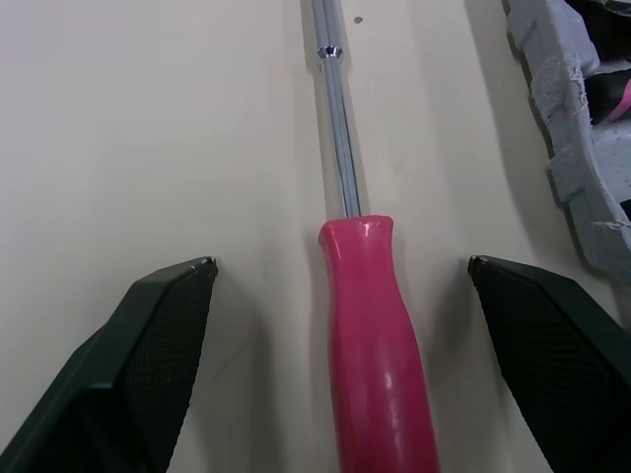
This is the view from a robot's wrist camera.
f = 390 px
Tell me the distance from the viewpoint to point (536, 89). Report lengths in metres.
0.105 m.
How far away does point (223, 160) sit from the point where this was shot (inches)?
4.3 in.
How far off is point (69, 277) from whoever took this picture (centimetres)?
10.0 cm.
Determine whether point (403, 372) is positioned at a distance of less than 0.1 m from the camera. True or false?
True.
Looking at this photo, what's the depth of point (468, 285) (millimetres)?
100 mm.
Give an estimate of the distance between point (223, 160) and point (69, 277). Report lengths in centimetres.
5.1 cm.
